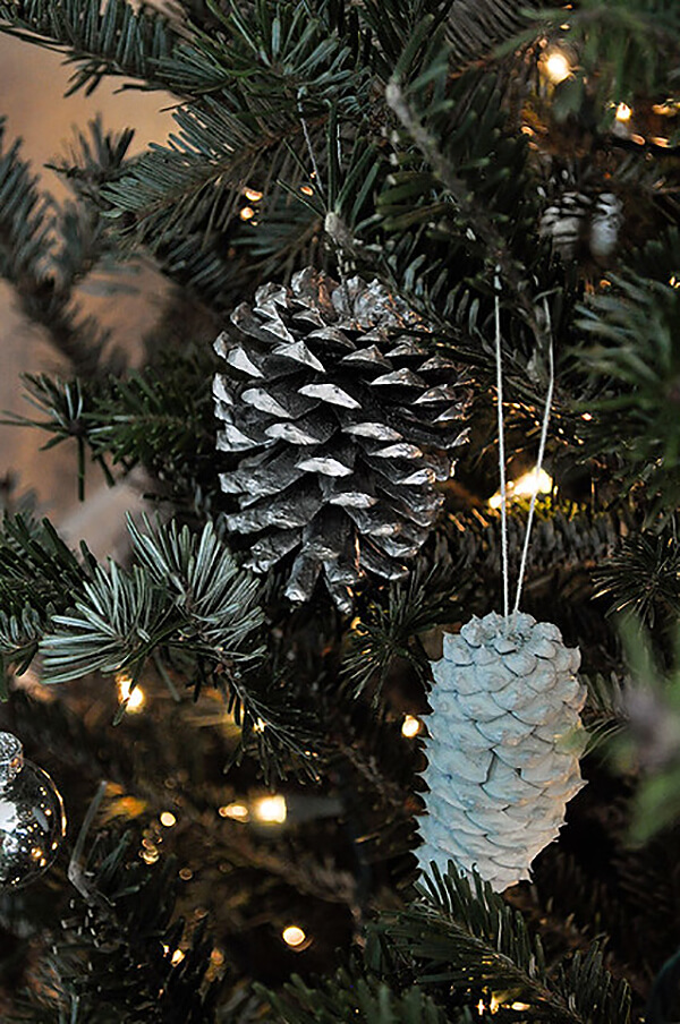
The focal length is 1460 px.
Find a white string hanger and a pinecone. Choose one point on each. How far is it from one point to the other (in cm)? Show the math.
White string hanger: pixel (501, 455), depth ≈ 39.4 cm
Pinecone: pixel (333, 432), depth ≈ 41.4 cm
Offset across the image ≈ 4.6 cm
Depth offset = 41.4 − 39.4 = 2.0 cm
Distance = √(offset across the image² + depth offset²) = √(4.6² + 2.0²) = 5.0 cm
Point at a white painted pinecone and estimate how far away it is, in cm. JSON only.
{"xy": [500, 748], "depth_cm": 39.1}
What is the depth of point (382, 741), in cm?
51.1
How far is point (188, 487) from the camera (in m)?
0.486
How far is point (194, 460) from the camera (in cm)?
48.0
